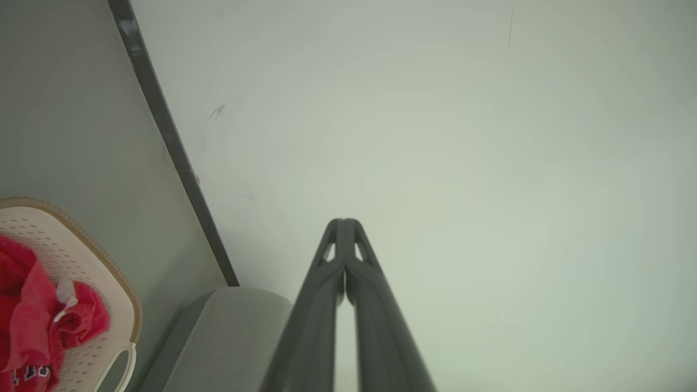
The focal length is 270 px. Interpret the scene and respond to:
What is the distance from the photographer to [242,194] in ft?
2.59

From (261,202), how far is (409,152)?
18.20 inches

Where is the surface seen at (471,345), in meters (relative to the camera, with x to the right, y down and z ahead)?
(0.532, 0.594, 1.122)

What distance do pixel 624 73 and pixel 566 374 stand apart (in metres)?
1.34

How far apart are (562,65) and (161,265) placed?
1.19 meters

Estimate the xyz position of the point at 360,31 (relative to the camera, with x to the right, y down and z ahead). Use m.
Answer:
(0.030, -0.418, 0.612)

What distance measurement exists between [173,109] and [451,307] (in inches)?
44.16

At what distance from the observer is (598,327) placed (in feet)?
3.46

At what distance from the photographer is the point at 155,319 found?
2.295 ft

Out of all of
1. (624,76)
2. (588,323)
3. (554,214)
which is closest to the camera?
(624,76)

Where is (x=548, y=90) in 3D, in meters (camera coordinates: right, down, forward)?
(0.517, -0.306, 0.658)

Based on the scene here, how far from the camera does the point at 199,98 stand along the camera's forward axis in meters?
0.66

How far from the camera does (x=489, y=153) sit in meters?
0.74

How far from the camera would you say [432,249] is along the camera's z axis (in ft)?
2.90

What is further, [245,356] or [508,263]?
[508,263]

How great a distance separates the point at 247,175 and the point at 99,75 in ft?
1.27

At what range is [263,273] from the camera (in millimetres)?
931

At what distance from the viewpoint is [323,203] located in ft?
2.66

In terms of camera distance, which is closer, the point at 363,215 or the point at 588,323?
the point at 363,215

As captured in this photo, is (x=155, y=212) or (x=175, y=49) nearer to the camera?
(x=175, y=49)

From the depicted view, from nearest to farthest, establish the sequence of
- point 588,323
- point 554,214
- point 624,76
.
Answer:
1. point 624,76
2. point 554,214
3. point 588,323

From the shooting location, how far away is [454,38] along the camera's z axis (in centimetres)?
61.9

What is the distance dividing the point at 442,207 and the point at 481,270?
0.980 feet
